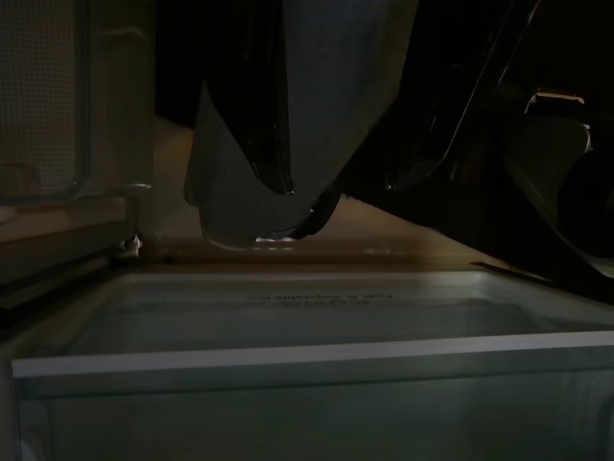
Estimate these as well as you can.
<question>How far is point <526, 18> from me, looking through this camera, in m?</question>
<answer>0.061</answer>
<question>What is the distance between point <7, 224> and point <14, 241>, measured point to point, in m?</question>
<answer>0.012</answer>
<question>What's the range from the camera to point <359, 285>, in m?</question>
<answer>0.455</answer>
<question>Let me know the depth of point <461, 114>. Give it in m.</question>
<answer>0.075</answer>
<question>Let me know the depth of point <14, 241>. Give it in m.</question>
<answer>0.239</answer>
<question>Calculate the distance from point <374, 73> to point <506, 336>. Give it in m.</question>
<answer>0.258</answer>
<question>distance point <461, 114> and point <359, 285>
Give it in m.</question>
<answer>0.390</answer>
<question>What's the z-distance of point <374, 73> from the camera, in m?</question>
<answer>0.090</answer>
